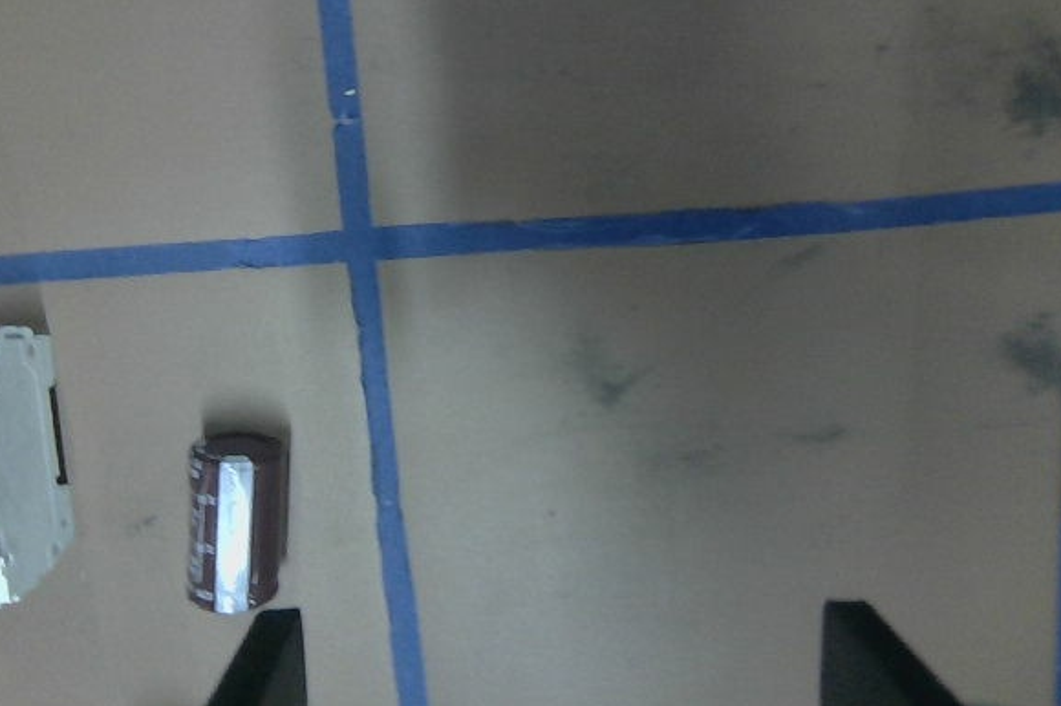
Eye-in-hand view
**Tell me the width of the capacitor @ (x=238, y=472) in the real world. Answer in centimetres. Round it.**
3 centimetres

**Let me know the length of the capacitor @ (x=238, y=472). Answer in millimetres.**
57 millimetres

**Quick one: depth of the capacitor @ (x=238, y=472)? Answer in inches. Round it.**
10 inches

